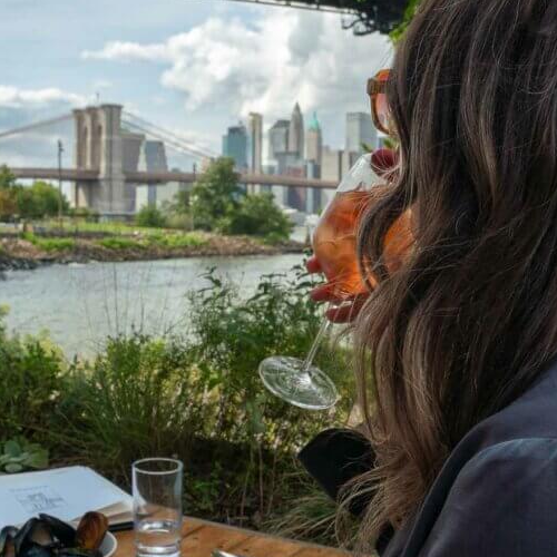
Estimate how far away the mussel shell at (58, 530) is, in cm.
133.3
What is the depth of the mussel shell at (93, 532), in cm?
133.5
